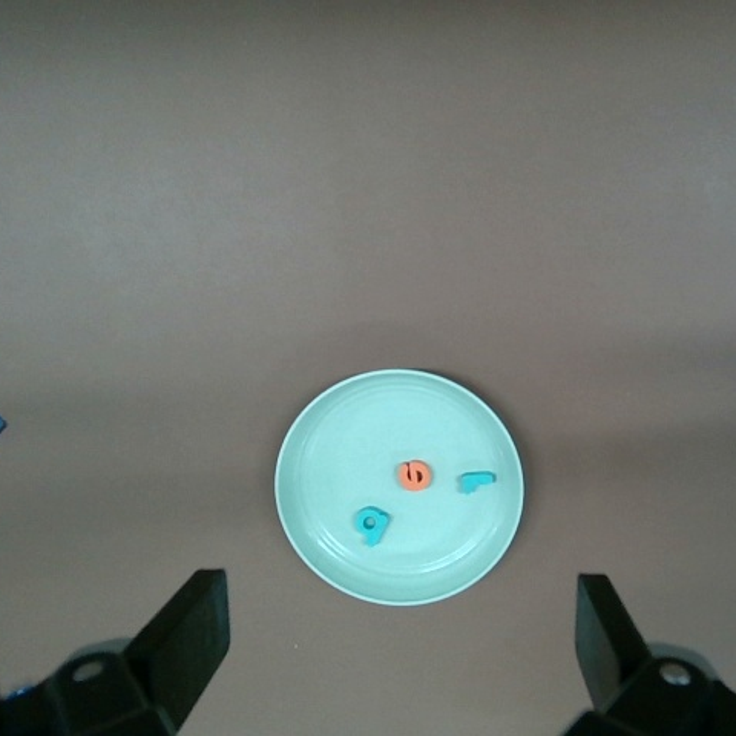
Are my finger tips less than 50 centimeters off from the blue plate located at (x=393, y=532)? Reply YES or NO. Answer: YES
